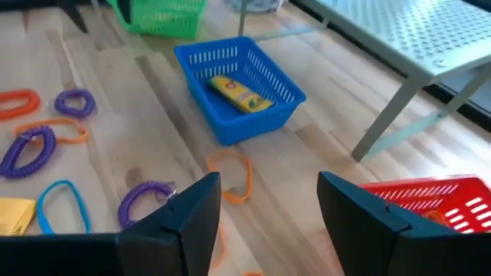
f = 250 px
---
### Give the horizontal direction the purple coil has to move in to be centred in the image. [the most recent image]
Right

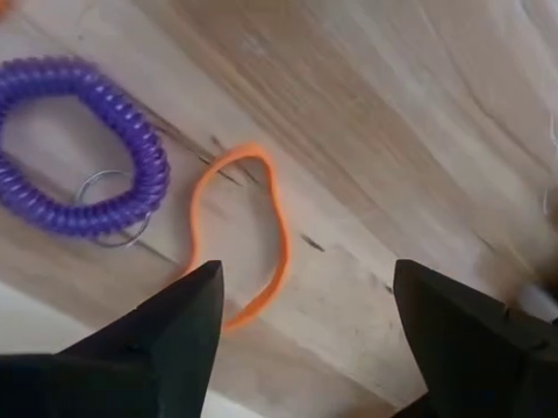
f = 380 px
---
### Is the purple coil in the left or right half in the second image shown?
Left

